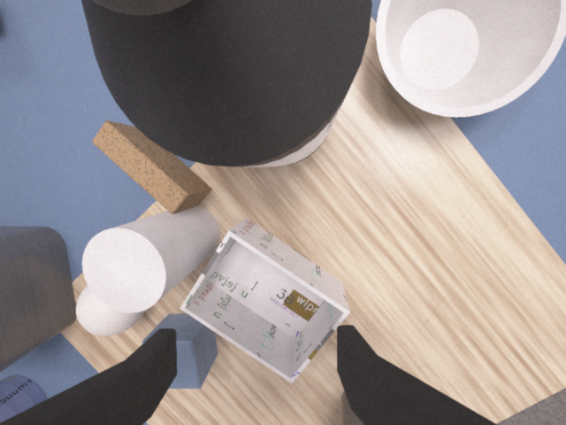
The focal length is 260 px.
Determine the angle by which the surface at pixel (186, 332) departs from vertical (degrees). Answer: About 0°
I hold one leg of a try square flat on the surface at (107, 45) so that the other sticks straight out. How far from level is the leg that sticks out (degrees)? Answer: About 37°
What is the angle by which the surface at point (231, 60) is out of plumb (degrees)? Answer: About 37°
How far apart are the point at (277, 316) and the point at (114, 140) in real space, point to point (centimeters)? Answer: About 15 cm
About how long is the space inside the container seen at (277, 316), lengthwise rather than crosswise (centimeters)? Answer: About 7 cm
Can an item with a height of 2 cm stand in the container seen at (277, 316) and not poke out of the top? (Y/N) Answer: Y
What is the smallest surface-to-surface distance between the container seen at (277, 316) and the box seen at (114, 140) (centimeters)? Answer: About 3 cm
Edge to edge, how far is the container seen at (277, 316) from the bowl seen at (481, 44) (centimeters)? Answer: About 10 cm
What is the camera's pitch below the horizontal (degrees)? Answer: About 78°
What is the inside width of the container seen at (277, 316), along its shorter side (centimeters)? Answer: About 5 cm
